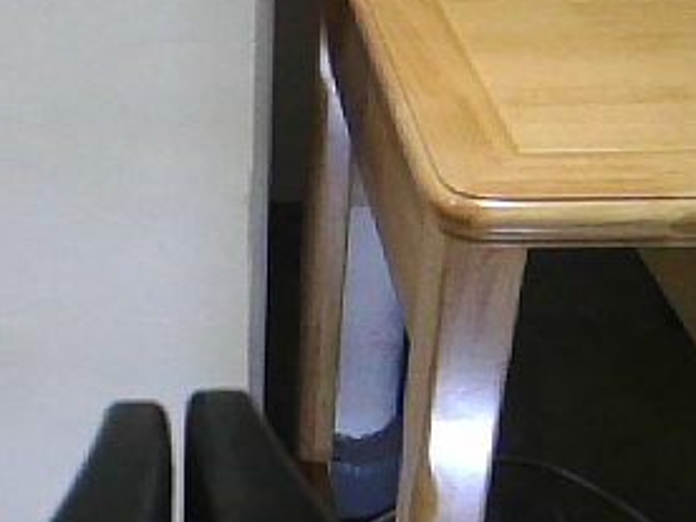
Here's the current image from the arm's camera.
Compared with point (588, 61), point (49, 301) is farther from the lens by 223 mm.
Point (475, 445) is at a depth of 654 mm.
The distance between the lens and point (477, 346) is 617 mm.
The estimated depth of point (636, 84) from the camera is 651 mm.
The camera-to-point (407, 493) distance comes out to 688 mm.
